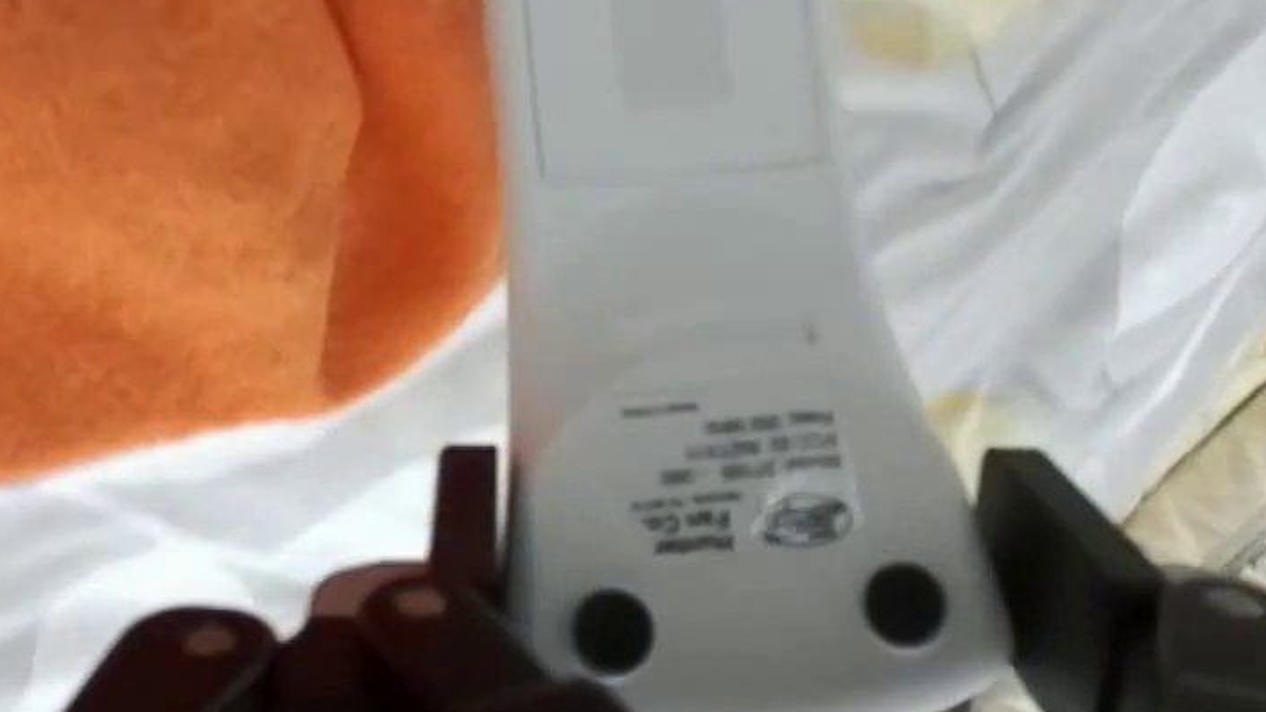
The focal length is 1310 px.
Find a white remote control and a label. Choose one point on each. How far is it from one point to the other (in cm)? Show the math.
White remote control: pixel (746, 551), depth ≈ 14.4 cm
Label: pixel (739, 467), depth ≈ 14.7 cm
Difference in the image plane ≈ 0.9 cm
Depth difference = 14.7 - 14.4 = 0.3 cm
Distance = sqrt(difference in the image plane^2 + depth difference^2) = sqrt(0.9^2 + 0.3^2) = 0.9 cm
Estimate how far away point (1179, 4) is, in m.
0.547
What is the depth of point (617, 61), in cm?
16.5
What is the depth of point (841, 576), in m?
0.144
